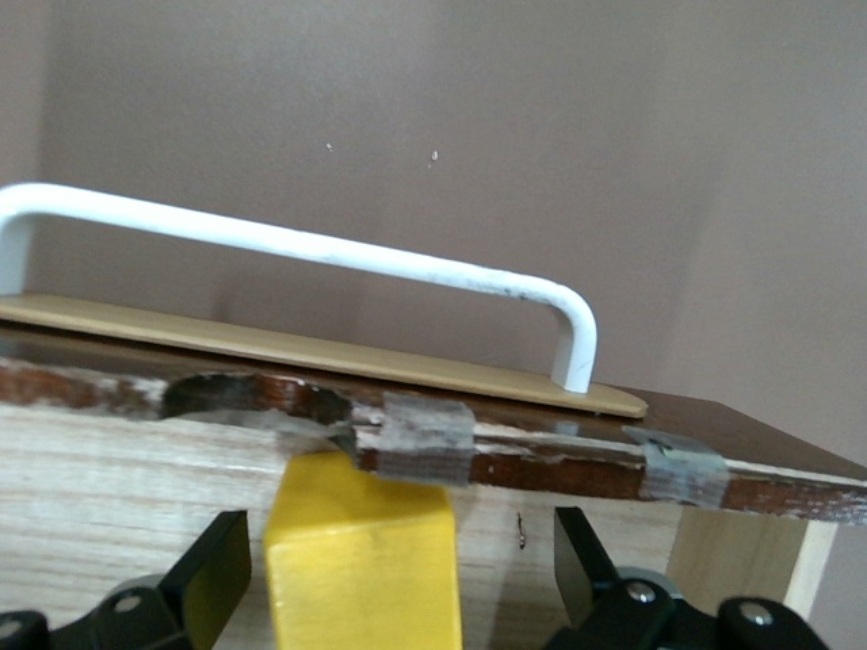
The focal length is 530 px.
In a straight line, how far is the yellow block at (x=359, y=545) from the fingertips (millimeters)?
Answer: Around 35 mm, I'd say.
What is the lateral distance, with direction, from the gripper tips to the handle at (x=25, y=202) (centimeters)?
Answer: 8.9 cm to the left, more or less.
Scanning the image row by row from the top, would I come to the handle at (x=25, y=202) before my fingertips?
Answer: Yes.
